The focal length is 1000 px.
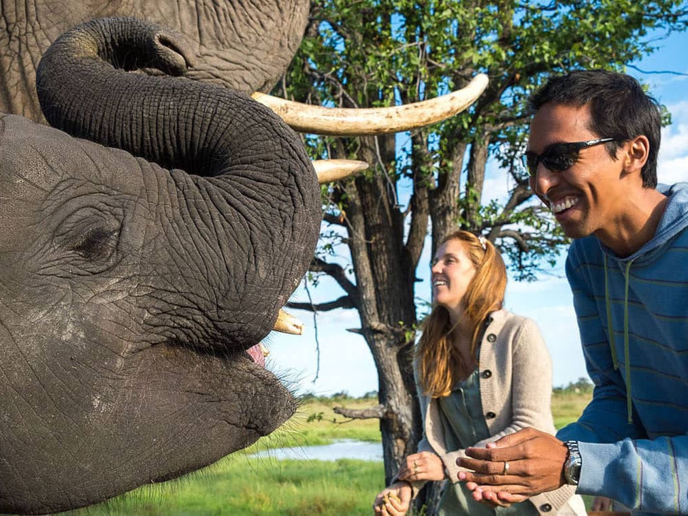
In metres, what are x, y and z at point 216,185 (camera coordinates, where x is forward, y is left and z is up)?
(2.79, 0.36, 0.20)

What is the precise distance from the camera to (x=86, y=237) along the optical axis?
2.52 meters

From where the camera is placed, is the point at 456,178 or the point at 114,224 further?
the point at 456,178

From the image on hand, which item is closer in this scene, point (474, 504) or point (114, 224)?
point (114, 224)

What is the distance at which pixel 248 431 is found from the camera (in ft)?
9.12

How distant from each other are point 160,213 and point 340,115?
85.7 inches

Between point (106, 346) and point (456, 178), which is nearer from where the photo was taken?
point (106, 346)

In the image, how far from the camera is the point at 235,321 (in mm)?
2664

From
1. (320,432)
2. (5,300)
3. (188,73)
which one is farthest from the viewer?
(320,432)

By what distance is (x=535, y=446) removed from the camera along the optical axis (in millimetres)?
2445

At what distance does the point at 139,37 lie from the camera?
352cm

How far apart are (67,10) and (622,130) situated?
2.78m

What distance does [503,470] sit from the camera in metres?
2.43

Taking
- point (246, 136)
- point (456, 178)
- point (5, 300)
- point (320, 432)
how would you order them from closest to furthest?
1. point (5, 300)
2. point (246, 136)
3. point (456, 178)
4. point (320, 432)

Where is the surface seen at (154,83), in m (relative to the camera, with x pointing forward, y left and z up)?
(3.09, 0.58, 0.54)

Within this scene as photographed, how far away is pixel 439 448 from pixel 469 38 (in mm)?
6939

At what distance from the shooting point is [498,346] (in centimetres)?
457

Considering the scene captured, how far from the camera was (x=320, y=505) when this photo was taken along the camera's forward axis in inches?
460

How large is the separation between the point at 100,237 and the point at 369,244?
31.8 ft

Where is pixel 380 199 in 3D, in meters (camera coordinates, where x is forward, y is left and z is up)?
(12.06, -0.44, 0.70)

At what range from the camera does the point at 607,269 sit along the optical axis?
2.99 metres

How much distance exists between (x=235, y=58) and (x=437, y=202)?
730cm

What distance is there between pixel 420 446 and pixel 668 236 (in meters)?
2.43
